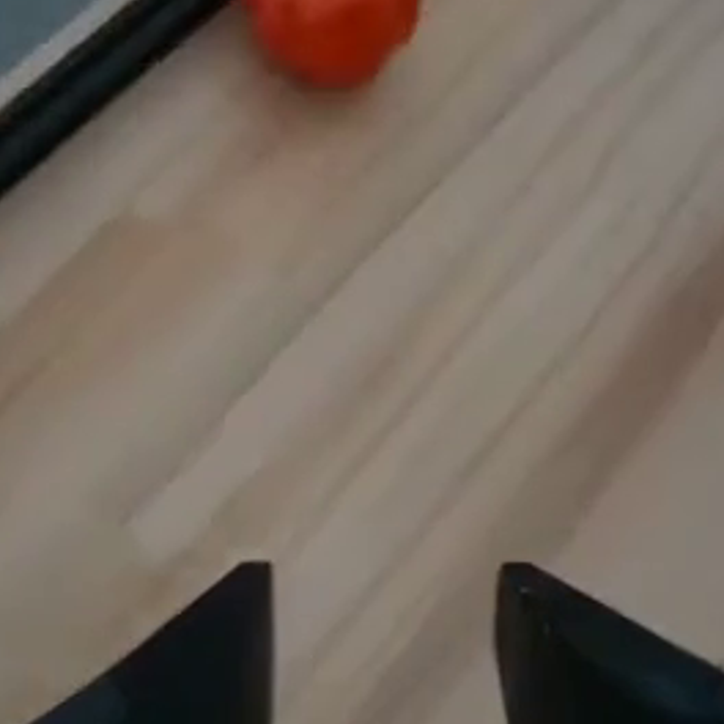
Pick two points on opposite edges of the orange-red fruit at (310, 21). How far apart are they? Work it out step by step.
Physical size ≈ 6.9 cm
Opposite edges: (253, 21), (415, 21)
Size in pixels = 415 - 253 = 162 px
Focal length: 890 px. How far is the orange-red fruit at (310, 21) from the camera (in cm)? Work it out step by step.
Distance from the camera = focal length × physical size / size in pixels = 890 × 6.9 / 162 = 37.9 cm
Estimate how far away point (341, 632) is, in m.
0.35
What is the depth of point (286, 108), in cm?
40.3
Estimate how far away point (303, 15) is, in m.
0.36
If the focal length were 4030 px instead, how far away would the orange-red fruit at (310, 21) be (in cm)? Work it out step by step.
Distance from the camera = focal length × physical size / size in pixels = 4030 × 6.9 / 162 = 171.6 cm
